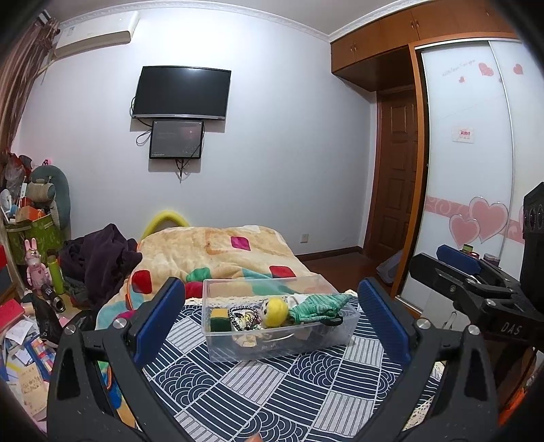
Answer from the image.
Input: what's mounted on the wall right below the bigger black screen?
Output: a smaller dark screen
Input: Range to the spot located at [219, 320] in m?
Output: 0.29
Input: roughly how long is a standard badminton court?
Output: a standard badminton court is about 13.4 meters long.
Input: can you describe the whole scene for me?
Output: it's a tall bedroom with pale walls, seen past the black and blue parts of a robot. a colorful blanket and a patterned sheet cover the bed, with a see-through bin of mixed items on top. there's a messy pile of stuff on the left, and a brown door and white panels with pink hearts on the right.
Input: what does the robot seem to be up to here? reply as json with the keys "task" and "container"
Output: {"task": "sorting or picking up items on the bed", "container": "clear plastic bin"}
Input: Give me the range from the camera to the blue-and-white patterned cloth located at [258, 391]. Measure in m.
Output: 0.22
